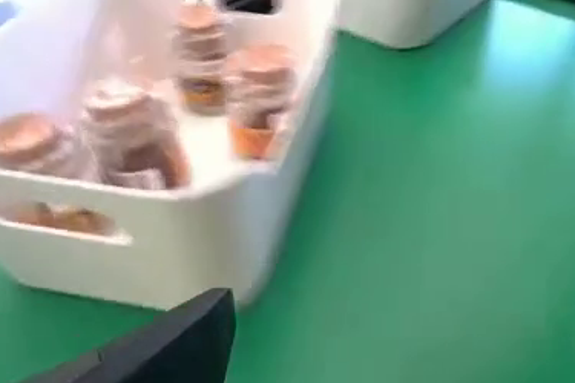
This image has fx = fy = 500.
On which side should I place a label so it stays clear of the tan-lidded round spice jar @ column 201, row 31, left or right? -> Right
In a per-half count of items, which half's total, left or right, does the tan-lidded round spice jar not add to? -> Right
